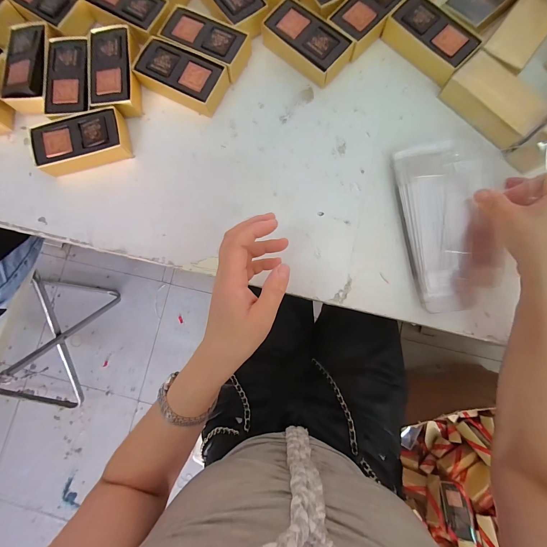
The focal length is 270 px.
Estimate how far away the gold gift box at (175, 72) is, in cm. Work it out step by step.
Edges: (139, 54), (224, 95)
Actual size ≈ 13.0 cm
Size in the image = √((224 - 139)² + (95 - 54)²) = 94 px
Depth = focal length × actual size / size in the image = 270 × 13.0 / 94 = 37.3 cm
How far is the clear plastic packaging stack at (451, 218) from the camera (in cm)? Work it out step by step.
Edges: (442, 142), (465, 309)
Actual size ≈ 20.7 cm
Size in the image = √((465 - 442)² + (309 - 142)²) = 169 px
Depth = focal length × actual size / size in the image = 270 × 20.7 / 169 = 33.1 cm
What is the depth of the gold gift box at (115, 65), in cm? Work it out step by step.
Edges: (118, 24), (124, 117)
Actual size ≈ 12.8 cm
Size in the image = √((124 - 118)² + (117 - 24)²) = 93 px
Depth = focal length × actual size / size in the image = 270 × 12.8 / 93 = 37.2 cm
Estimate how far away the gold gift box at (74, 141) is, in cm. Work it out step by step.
Edges: (33, 154), (128, 130)
Actual size ≈ 13.2 cm
Size in the image = √((128 - 33)² + (154 - 130)²) = 98 px
Depth = focal length × actual size / size in the image = 270 × 13.2 / 98 = 36.4 cm
